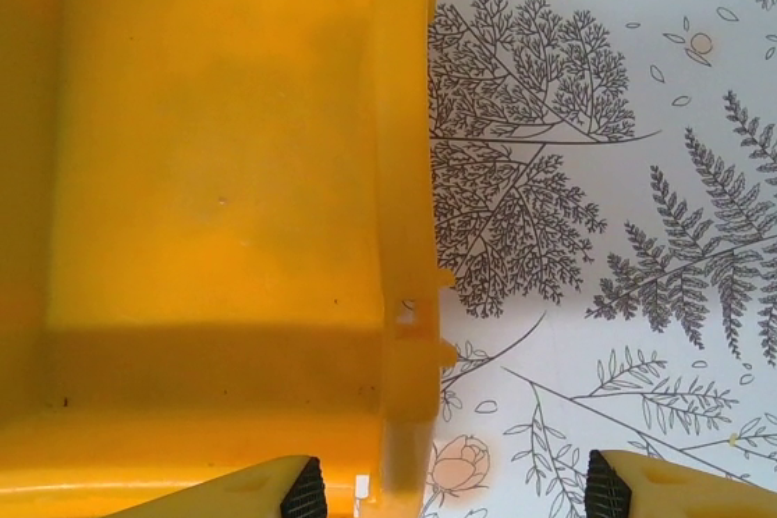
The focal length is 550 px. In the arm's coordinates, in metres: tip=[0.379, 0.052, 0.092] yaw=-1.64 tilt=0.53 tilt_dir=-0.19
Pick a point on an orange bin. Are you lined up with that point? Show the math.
Orange bin: at (220, 279)
Where the gripper would land: (436, 407)
Error right in the picture ≈ -0.065 m
Error up in the picture ≈ 0.042 m
Picture right, in the arm's axes = (cos(yaw), sin(yaw)) = (cos(-1.64), sin(-1.64)) = (-0.069, -0.998)
Picture up, in the arm's axes = (-sin(yaw), cos(yaw)) = (0.998, -0.069)
Move = error right · picture right + error up · picture up = -0.065 · (-0.069, -0.998) + 0.042 · (0.998, -0.069) = (0.046, 0.062) m
Target = tip + move = (0.379, 0.052) + (0.046, 0.062) = (0.425, 0.114) m
Distance to move = √(0.046² + 0.062²) = 0.077 m
Lined up (within 0.02 m)? 0.077 ≥ 0.02, so no
